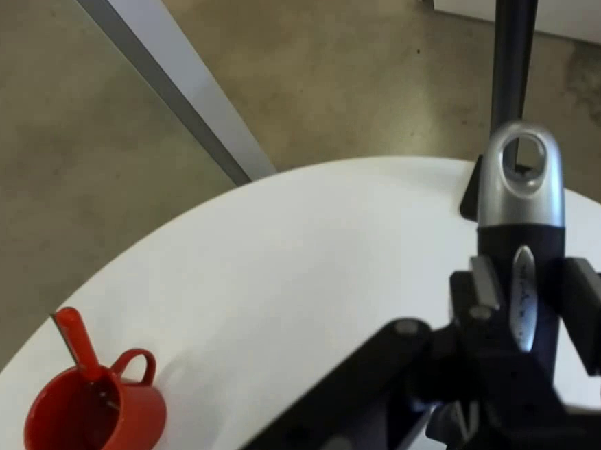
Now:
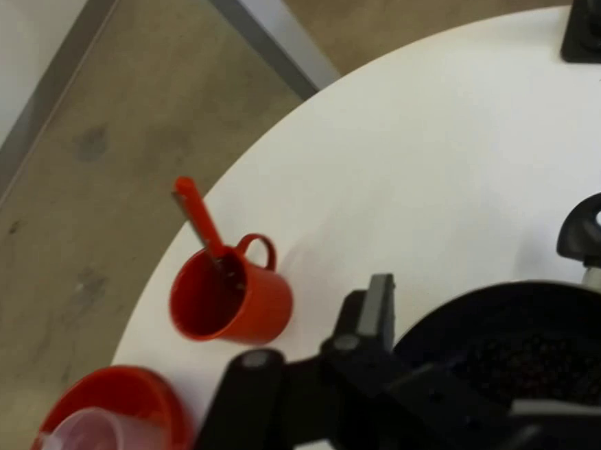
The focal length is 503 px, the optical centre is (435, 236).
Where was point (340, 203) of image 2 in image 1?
[231, 318]
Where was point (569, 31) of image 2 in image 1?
[469, 191]
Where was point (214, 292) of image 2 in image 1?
[79, 408]
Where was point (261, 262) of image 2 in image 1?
[137, 377]
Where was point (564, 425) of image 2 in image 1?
on the gripper
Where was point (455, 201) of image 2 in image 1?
[345, 337]
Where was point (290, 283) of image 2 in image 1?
[165, 399]
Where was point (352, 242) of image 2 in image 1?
[238, 363]
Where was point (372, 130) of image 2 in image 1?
[275, 246]
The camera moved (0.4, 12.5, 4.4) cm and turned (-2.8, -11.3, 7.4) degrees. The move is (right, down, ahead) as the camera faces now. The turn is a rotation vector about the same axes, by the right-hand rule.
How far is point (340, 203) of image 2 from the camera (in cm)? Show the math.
In image 1: (231, 318)
Lens distortion: small
Corrected for the turn = (231, 318) rotated by (2.8, 11.3, -7.4) degrees = (350, 307)
Disparity in y = 307 - 203 = 104 px
Pixels from centre = 307 - 236 = 71 px
Depth = (focal length * move down - pixels from centre * move ahead) / disparity = (503 * 12.5 - 71 * 4.4) / 104 = (6287.5 - 312.4) / 104 = 5975.1 / 104 = 57.5 cm
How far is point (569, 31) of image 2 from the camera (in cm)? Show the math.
In image 1: (469, 191)
Lens distortion: small
Corrected for the turn = (469, 191) rotated by (2.8, 11.3, -7.4) degrees = (564, 153)
Disparity in y = 153 - 31 = 122 px
Pixels from centre = 153 - 236 = -83 px
Depth = (focal length * move down - pixels from centre * move ahead) / disparity = (503 * 12.5 - (-83) * 4.4) / 122 = (6287.5 - (-365.2)) / 122 = 6652.7 / 122 = 54.5 cm
